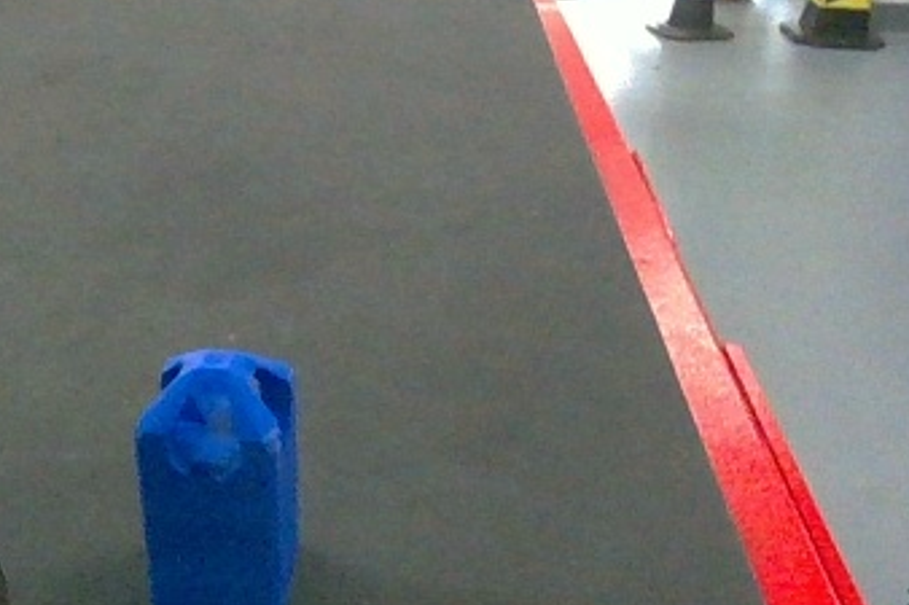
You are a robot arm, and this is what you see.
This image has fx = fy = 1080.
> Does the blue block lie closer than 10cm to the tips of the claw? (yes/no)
No
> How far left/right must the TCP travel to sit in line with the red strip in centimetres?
15cm right
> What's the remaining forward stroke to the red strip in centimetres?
Roughly 33cm
